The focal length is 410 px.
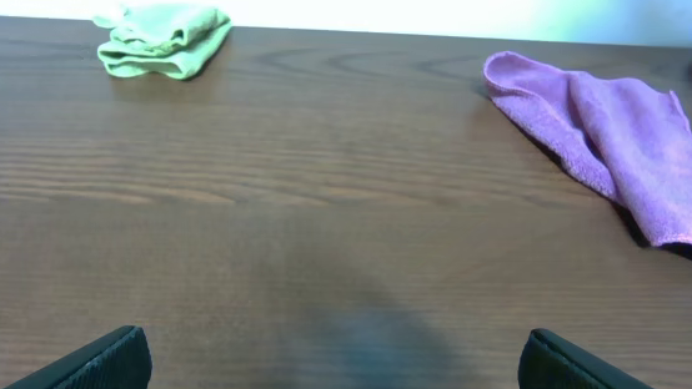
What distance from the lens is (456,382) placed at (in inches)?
9.01

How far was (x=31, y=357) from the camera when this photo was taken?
21.5 centimetres

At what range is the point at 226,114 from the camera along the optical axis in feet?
1.329

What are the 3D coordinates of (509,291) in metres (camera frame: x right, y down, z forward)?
(0.111, 0.066, 0.279)

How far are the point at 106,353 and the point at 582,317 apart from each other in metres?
0.284

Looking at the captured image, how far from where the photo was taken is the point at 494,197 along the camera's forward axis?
348 millimetres

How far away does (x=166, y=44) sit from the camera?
425 millimetres

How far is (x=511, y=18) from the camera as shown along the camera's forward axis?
60.7 cm

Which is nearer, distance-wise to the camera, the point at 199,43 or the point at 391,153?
the point at 391,153

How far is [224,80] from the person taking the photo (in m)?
0.452

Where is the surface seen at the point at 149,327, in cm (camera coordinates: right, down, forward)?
(-11.8, 7.9, 23.5)

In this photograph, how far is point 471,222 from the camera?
324mm

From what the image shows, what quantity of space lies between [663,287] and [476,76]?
31.1cm

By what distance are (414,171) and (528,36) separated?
40.3cm

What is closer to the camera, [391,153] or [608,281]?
[608,281]

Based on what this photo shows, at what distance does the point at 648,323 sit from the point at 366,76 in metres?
0.359

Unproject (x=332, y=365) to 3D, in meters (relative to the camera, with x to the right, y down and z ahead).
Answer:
(-0.008, 0.098, 0.229)

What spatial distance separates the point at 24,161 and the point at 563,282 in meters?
0.435

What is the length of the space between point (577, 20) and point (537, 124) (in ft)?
1.055

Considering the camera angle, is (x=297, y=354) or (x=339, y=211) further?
(x=339, y=211)

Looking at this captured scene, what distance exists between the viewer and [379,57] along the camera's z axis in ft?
1.728

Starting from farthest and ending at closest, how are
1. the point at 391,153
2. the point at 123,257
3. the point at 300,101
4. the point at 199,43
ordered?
the point at 199,43, the point at 300,101, the point at 391,153, the point at 123,257

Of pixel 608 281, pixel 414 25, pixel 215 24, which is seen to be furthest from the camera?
pixel 414 25
